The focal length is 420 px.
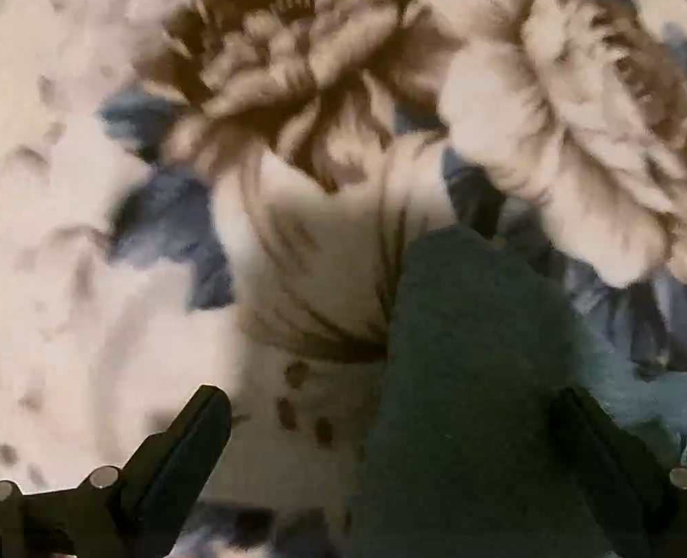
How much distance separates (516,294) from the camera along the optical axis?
133mm

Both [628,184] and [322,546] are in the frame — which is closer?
[322,546]

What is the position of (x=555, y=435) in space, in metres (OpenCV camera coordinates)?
(0.062, 0.048, 0.105)

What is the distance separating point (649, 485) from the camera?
5.8 centimetres

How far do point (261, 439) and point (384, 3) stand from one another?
7.96 inches

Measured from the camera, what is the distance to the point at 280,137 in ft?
0.52

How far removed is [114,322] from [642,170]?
0.25 m

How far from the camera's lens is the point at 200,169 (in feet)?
0.52

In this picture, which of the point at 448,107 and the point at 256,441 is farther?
the point at 448,107

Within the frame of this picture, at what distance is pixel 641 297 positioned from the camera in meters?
0.15

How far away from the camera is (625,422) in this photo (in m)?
0.13

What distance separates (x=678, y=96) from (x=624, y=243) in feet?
0.40

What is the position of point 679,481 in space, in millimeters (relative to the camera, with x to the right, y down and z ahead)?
(65, 42, 55)

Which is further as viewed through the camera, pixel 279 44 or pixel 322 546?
pixel 279 44

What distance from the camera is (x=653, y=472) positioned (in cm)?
6.1

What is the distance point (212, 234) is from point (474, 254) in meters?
0.10

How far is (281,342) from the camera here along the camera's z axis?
146 mm
